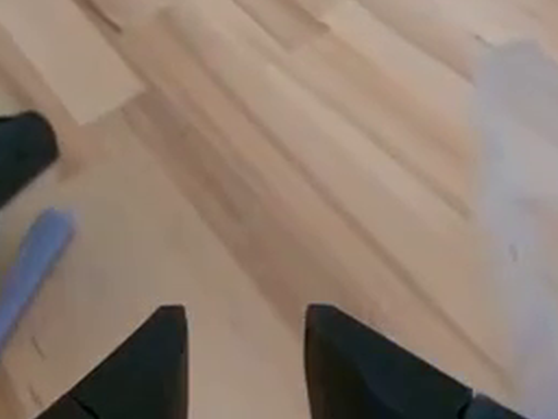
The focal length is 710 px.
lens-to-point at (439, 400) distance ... 77 mm
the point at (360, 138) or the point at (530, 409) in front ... The point at (530, 409)
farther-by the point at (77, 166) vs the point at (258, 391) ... 72 mm
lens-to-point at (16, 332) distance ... 300 mm
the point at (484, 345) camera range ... 281 mm
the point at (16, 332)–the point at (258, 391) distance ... 111 mm
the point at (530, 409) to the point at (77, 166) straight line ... 229 mm
